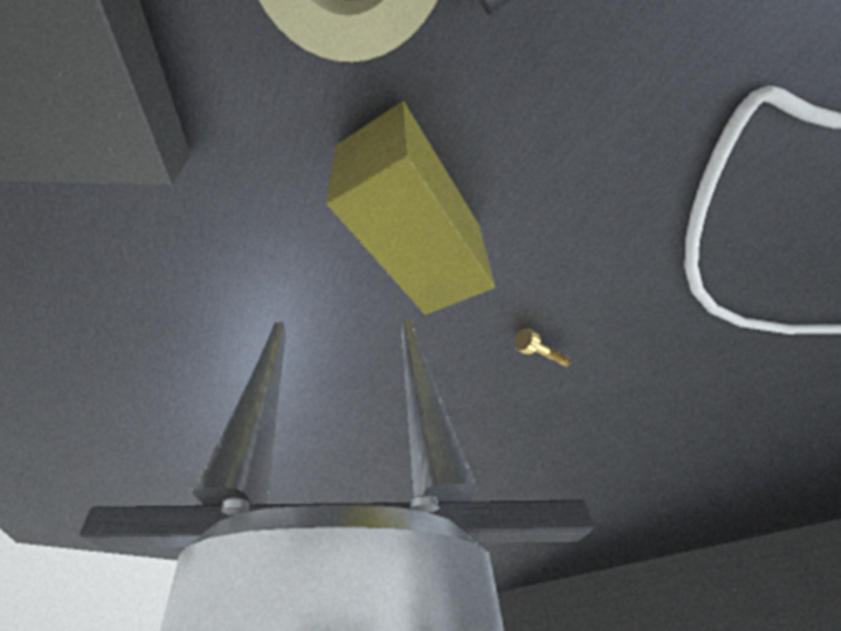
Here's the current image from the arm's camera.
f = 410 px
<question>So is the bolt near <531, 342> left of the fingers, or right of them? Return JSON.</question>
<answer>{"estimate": "right"}</answer>
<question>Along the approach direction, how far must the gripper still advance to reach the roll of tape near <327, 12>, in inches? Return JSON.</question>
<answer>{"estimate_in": 2.3}</answer>
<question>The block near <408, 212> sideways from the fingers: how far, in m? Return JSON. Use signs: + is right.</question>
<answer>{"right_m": 0.022}</answer>
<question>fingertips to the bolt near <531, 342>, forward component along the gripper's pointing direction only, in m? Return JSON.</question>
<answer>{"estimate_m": 0.063}</answer>
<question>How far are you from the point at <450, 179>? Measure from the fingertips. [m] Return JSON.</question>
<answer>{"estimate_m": 0.088}</answer>
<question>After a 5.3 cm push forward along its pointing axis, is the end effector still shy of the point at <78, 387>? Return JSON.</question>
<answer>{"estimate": true}</answer>
